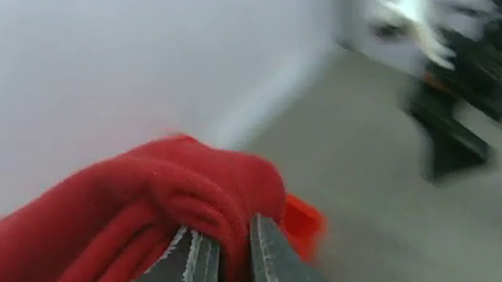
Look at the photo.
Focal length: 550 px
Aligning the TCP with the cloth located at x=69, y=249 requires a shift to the left.
